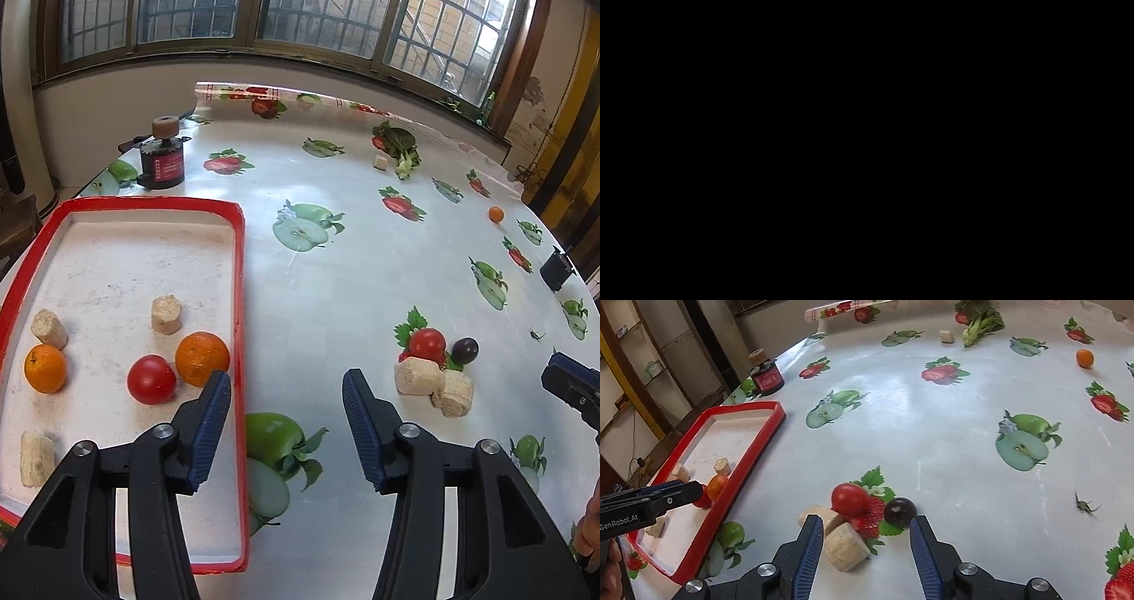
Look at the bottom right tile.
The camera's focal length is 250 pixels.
> What is the distance between the camera and the table @ 939,404? Use a full sentence.
The table @ 939,404 has a depth from the camera of 31.1 centimetres.
> i wonder if the loose tomato @ 850,499 is wider than 7.1 centimetres
(yes/no)
no
> the depth at the dark plum @ 900,511? Use a full sentence.
The dark plum @ 900,511 lies at roughly 20.0 centimetres from the camera.
> How much distance lies between the dark plum @ 900,511 and the loose tomato @ 850,499, point to point? Use a full sentence.
distance from the dark plum @ 900,511 to the loose tomato @ 850,499 is roughly 4.5 centimetres
